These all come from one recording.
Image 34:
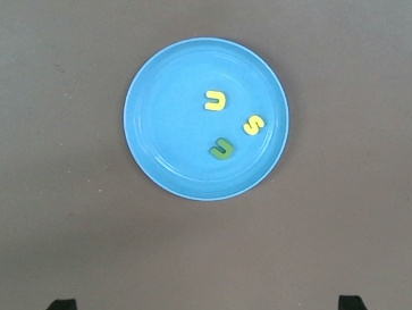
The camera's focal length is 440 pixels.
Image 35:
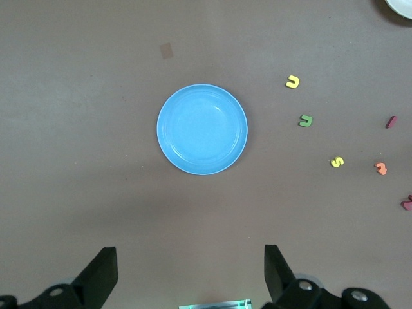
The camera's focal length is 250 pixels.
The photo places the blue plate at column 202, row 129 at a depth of 0.56 metres.
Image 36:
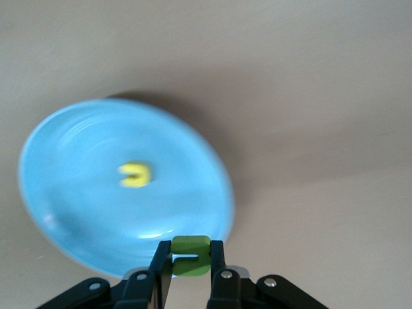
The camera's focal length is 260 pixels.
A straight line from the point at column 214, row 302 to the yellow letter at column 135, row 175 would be 0.17 metres long.
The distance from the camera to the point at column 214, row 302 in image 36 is 0.09 metres.
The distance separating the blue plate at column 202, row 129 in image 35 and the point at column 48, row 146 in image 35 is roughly 0.37 metres.
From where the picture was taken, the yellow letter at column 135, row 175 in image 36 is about 0.24 metres away.
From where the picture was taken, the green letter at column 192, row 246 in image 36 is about 0.15 metres away.
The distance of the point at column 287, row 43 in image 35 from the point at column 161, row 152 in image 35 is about 0.36 metres.
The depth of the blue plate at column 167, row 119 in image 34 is 0.55 metres.
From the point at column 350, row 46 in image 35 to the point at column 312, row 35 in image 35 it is 0.08 metres.
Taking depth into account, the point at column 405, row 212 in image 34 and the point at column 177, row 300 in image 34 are 0.33 metres apart.
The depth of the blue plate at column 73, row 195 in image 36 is 0.26 metres.
